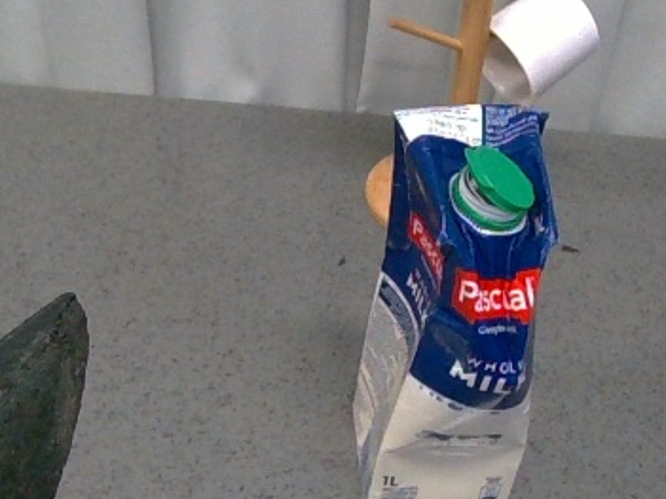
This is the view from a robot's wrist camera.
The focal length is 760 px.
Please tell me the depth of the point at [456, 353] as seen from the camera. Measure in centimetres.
30.3 centimeters

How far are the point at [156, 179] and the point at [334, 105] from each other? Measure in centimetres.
19.7 centimeters

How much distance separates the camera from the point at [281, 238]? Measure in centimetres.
56.4 centimeters

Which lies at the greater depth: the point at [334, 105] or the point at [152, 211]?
The point at [334, 105]

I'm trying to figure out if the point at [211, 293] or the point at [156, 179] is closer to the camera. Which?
The point at [211, 293]

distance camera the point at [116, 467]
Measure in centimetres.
40.5 centimeters

